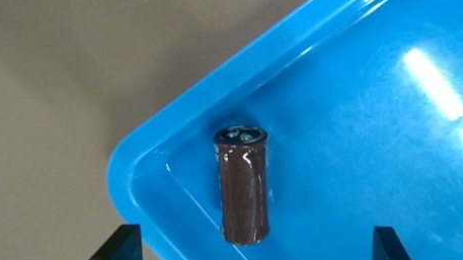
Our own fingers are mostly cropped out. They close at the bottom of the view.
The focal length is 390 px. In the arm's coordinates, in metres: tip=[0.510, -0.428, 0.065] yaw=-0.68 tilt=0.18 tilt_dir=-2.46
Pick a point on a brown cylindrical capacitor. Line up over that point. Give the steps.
Brown cylindrical capacitor: at (243, 186)
Spot straight below the gripper: (266, 189)
Gap right in the picture: about -0.012 m
Gap up in the picture: about 0.005 m
Picture right, in the arm's axes = (cos(yaw), sin(yaw)) = (cos(-0.68), sin(-0.68)) = (0.778, -0.629)
Picture up, in the arm's axes = (-sin(yaw), cos(yaw)) = (0.629, 0.778)
Move = gap right * picture right + gap up * picture up = -0.012 * (0.778, -0.629) + 0.005 * (0.629, 0.778) = (-0.006, 0.011) m
Target = tip + move = (0.510, -0.428) + (-0.006, 0.011) = (0.504, -0.417) m
Length of the move = sqrt((-0.006)^2 + 0.011^2) = 0.013 m
Lined up before the move (within 0.02 m)? 0.013 < 0.02, so yes
